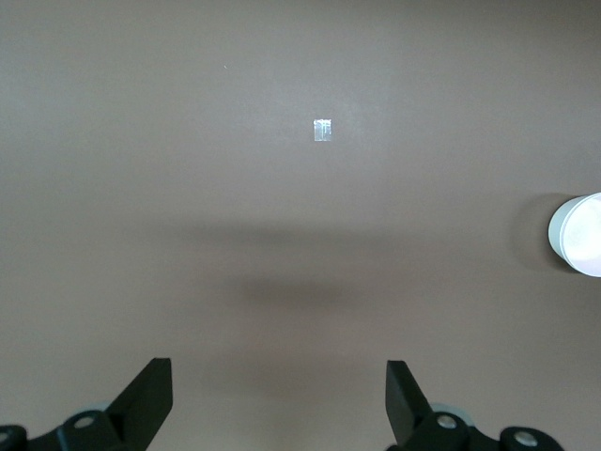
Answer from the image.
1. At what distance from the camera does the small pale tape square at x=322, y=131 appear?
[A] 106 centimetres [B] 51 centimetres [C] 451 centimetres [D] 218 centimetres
B
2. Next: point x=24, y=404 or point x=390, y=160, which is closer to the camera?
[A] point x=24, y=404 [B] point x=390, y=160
B
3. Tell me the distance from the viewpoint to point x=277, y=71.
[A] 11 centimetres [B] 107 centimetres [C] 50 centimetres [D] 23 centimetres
C
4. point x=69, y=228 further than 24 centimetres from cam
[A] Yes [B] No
A
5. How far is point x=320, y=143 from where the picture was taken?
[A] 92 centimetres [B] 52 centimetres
B
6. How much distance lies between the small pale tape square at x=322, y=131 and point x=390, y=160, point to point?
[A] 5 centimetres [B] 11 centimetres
B
